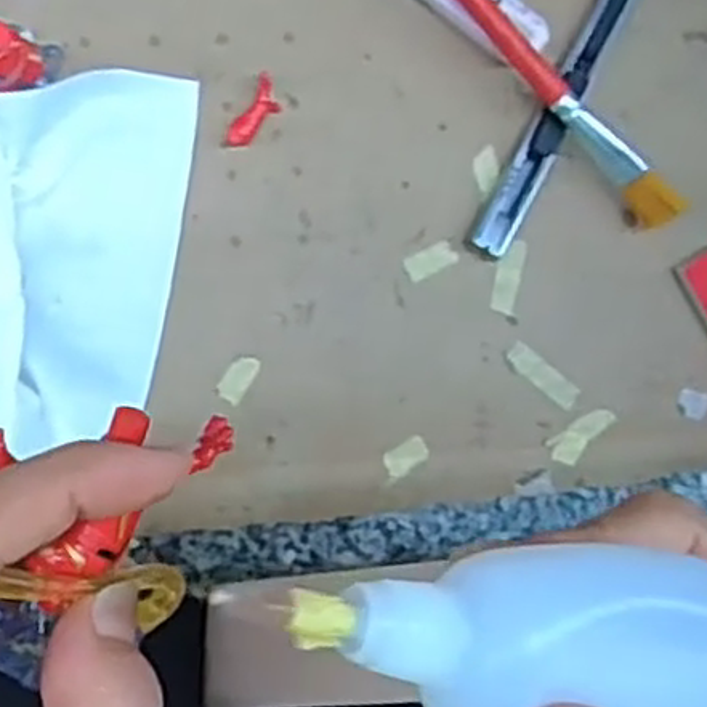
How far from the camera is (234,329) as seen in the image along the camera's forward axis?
32.2 cm

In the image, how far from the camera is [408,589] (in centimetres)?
18.2

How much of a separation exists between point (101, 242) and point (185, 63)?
59 mm

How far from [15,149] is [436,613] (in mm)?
188

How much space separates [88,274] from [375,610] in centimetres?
16.5

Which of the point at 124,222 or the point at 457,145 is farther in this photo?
the point at 457,145

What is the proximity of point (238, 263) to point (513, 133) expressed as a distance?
9.4 centimetres

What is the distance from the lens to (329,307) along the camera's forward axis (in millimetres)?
329

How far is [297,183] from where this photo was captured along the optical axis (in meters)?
0.329

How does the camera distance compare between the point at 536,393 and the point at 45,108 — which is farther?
the point at 536,393

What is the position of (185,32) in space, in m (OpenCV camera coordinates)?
(-0.050, -0.094, 0.323)

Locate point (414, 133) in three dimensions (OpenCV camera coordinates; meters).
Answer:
(0.017, -0.066, 0.340)

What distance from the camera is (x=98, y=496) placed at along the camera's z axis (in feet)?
0.579

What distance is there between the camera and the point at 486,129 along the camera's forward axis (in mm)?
346

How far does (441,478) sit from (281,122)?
117mm

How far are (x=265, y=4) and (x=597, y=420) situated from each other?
0.527 ft

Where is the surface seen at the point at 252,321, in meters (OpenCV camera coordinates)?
(-0.030, -0.009, 0.323)

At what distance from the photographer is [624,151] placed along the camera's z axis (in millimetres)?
339

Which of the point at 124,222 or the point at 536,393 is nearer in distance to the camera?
the point at 124,222

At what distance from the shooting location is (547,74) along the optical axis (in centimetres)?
33.5

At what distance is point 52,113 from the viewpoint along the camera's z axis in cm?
30.4
